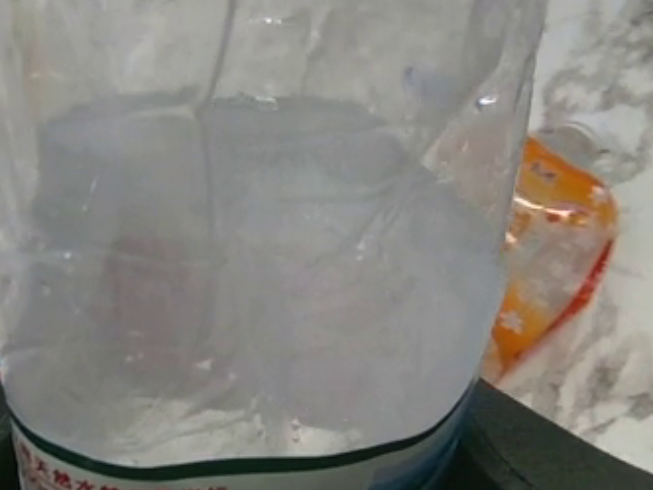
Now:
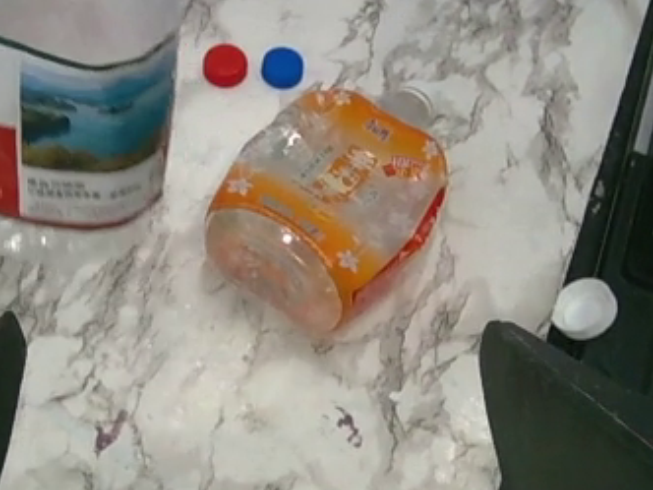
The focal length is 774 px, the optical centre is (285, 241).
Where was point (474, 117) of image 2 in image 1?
[642, 153]
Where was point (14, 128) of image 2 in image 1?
moved
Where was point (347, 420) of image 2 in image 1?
hidden
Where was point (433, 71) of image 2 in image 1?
[598, 101]
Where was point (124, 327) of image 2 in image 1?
hidden
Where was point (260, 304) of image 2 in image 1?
hidden
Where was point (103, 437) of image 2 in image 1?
hidden
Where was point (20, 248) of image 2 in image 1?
hidden
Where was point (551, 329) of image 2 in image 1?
out of view
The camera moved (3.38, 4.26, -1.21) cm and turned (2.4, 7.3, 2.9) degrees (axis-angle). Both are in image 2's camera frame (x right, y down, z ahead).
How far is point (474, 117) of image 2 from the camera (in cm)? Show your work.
Same point in image 1: (642, 153)
Lens distortion: small
Corrected for the turn = (642, 153) rotated by (-2.4, -7.3, -2.9) degrees = (524, 175)
Parallax in y = 175 - 117 = 58 px
Pixels from centre = 175 - 241 = -66 px
Depth = (focal length * move down - pixels from centre * move ahead) / parallax = (774 * 4.26 - (-66) * (-1.21)) / 58 = (3297.24 - 79.86) / 58 = 3217.38 / 58 = 55.5 cm
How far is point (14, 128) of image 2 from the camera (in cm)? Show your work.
Same point in image 1: it moved, so can't triangulate
Estimated depth ~ 18.7 cm
